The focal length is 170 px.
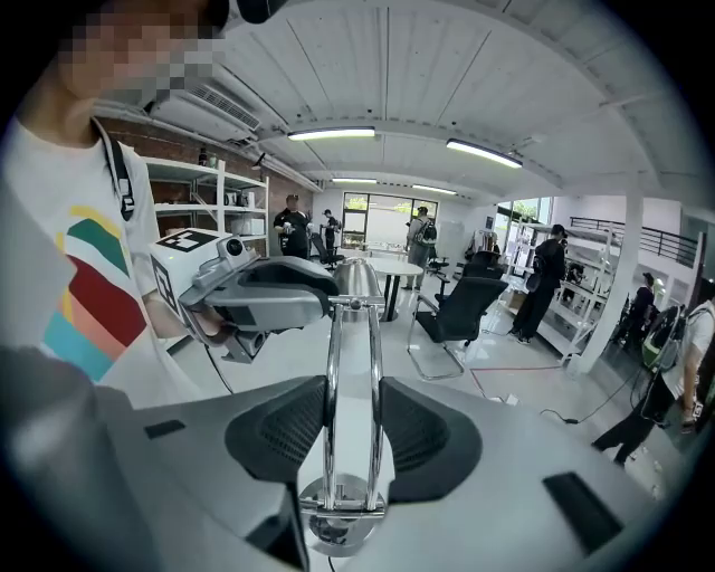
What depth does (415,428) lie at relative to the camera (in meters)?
0.069

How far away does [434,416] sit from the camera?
0.191 feet

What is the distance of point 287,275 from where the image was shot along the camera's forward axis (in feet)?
0.583

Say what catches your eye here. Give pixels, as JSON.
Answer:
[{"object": "round table", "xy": [391, 265]}, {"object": "office chair", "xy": [463, 308]}]

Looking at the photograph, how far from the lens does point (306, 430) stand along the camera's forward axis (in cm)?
8.1
